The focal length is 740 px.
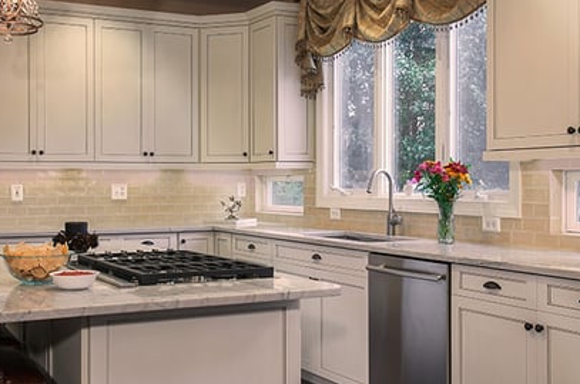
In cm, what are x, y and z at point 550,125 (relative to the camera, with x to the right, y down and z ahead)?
(115, -29, 337)

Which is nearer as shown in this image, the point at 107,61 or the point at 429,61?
the point at 429,61

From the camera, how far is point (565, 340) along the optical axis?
299cm

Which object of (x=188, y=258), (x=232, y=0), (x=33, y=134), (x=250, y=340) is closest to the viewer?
(x=250, y=340)

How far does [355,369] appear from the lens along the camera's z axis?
13.8 feet

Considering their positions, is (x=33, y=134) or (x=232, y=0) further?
(x=232, y=0)

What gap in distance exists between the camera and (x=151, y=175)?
19.9 feet

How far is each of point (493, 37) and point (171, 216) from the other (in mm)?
3301

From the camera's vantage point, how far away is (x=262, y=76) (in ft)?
18.3

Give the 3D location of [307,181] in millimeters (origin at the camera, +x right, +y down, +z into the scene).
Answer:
(128, -82, 5669)

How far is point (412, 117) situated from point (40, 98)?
104 inches

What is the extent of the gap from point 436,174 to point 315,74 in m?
1.70

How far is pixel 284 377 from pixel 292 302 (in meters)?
0.27

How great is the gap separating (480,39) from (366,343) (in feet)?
5.89

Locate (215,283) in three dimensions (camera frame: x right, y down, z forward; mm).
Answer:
(-257, 318, 2568)

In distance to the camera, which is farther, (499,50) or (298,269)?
(298,269)

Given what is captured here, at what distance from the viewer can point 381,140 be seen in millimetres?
4946

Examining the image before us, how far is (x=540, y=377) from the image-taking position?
10.1 feet

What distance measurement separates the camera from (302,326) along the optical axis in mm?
4674

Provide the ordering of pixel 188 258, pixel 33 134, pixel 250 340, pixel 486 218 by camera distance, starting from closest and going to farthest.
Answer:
1. pixel 250 340
2. pixel 188 258
3. pixel 486 218
4. pixel 33 134

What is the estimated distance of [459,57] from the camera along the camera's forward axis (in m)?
4.35

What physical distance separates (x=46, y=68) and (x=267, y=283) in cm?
339

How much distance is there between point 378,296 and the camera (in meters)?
3.98
